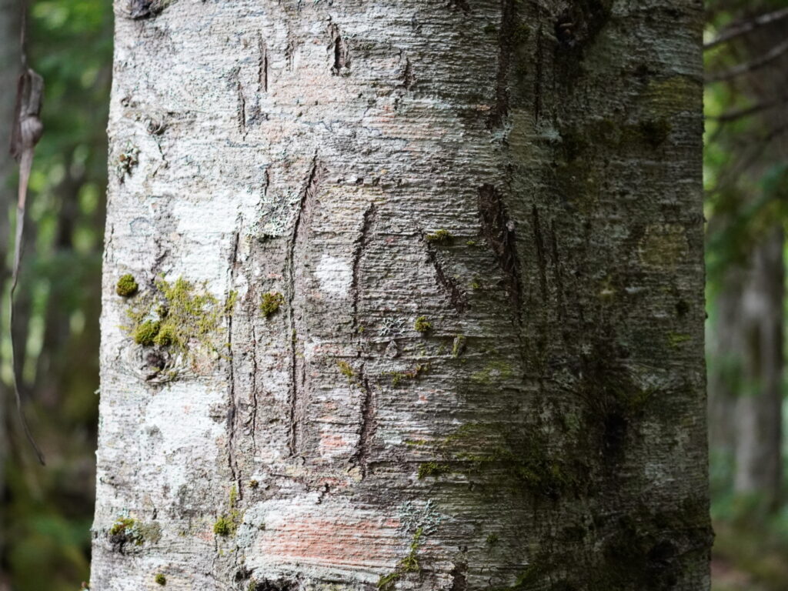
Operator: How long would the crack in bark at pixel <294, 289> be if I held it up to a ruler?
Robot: 0.188 m
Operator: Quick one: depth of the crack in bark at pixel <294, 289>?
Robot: 0.720 m
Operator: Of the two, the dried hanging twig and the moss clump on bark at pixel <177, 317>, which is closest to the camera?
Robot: the moss clump on bark
